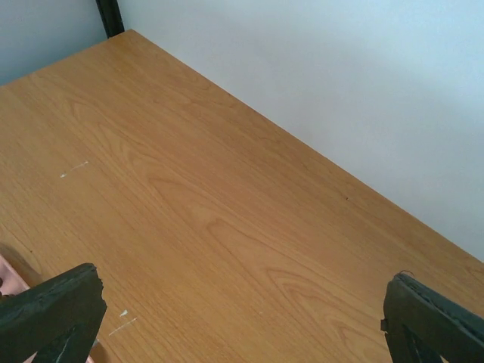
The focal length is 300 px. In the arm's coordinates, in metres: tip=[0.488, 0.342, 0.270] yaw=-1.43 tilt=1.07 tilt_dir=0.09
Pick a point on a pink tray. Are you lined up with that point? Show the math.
Pink tray: at (13, 283)
Where the gripper would land if it went straight down: (222, 355)
Gap right in the picture ≈ -0.228 m
Gap up in the picture ≈ 0.061 m
Picture right, in the arm's axes = (cos(yaw), sin(yaw)) = (cos(-1.43), sin(-1.43)) = (0.140, -0.990)
Picture up, in the arm's axes = (-sin(yaw), cos(yaw)) = (0.990, 0.140)
Move = gap right · picture right + gap up · picture up = -0.228 · (0.140, -0.990) + 0.061 · (0.990, 0.140) = (0.028, 0.234) m
New position = tip + move = (0.488, 0.342) + (0.028, 0.234) = (0.516, 0.576) m
Length of the move = √(0.028² + 0.234²) = 0.236 m
Lined up (within 0.02 m)? 0.236 ≥ 0.02, so no
